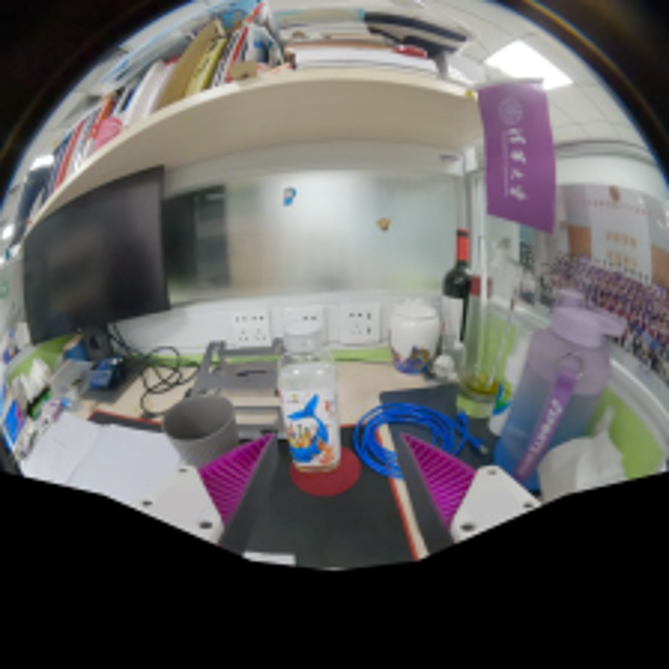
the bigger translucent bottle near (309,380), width 5.2 centimetres
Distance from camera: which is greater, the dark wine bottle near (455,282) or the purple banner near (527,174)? The dark wine bottle
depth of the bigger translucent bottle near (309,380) 23.6 centimetres
